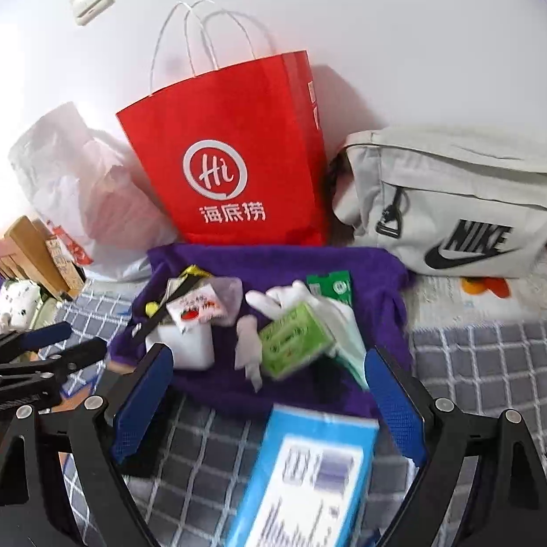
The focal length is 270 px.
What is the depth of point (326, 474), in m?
0.158
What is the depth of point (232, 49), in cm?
28.0
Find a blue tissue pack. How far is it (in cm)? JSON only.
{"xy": [301, 498], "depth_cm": 14.9}
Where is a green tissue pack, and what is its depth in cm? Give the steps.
Location: (294, 339)
Edge pixels: (276, 320), (306, 365)
Apparent size = √((306 - 276)² + (365 - 320)²) = 54 px
True size ≈ 5.5 cm
Depth = focal length · true size / apparent size = 270 · 5.5 / 54 = 27.5 cm
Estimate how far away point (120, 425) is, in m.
0.061
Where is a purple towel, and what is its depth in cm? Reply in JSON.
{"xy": [379, 277], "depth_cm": 29.5}
